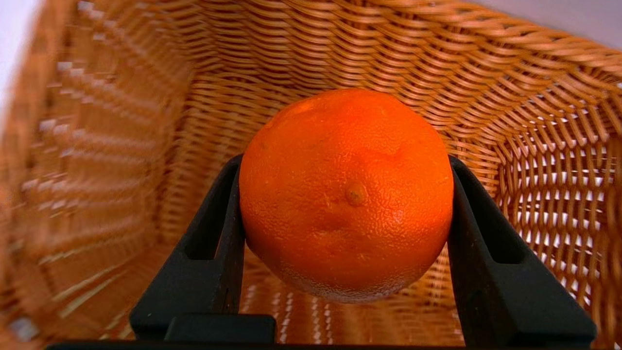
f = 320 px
**Work out how far the woven wicker basket at column 156, row 79 is from the orange fruit at column 346, row 179. (in metres) Return JSON.**
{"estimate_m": 0.154}

**Tell me the width of the orange fruit in the real world. (in metres) Return JSON.**
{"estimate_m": 0.063}

**Who's farther from the camera here, the orange fruit or the woven wicker basket? Return JSON.**
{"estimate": "woven wicker basket"}

